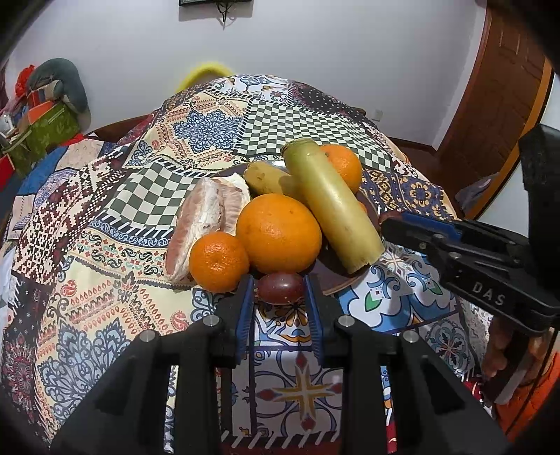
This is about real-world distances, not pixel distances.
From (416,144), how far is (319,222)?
219.4cm

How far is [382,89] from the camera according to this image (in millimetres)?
1244

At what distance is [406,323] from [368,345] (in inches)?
4.51

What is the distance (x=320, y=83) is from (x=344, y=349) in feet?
4.955

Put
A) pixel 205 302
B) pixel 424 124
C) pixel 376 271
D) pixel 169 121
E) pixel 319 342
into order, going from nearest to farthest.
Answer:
pixel 319 342 < pixel 205 302 < pixel 376 271 < pixel 169 121 < pixel 424 124

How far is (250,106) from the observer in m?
0.387

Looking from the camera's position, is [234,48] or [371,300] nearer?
[371,300]

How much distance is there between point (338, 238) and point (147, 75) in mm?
1432

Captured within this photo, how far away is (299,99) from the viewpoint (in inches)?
17.38

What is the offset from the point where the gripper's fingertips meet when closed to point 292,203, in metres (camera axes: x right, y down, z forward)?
(0.008, -0.051, 0.019)

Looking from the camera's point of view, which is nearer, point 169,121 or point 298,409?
point 298,409

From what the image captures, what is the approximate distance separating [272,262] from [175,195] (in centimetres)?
15.4

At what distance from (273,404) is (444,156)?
2360 mm

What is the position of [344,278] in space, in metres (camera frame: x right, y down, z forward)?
(0.046, 0.038, 0.147)

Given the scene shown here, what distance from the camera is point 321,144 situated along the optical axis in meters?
0.322

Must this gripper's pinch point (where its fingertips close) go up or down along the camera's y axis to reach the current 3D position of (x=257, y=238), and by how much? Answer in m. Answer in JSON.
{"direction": "up", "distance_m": 0.027}

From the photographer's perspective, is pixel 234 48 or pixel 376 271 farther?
pixel 234 48

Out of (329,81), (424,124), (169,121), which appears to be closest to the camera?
(169,121)

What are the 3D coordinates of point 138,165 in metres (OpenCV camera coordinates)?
(-0.201, -0.085, 0.247)

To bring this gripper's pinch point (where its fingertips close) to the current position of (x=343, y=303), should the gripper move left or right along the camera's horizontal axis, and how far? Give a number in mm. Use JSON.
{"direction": "right", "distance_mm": 49}

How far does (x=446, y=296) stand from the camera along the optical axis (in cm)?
15.7

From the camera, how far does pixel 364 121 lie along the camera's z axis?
474 mm

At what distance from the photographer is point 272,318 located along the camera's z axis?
14.4cm

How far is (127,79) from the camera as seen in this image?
2.713 ft

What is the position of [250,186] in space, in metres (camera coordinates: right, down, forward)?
(-0.031, -0.041, 0.222)

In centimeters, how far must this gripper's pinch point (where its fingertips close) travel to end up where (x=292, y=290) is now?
1.0

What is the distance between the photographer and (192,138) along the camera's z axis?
0.299 meters
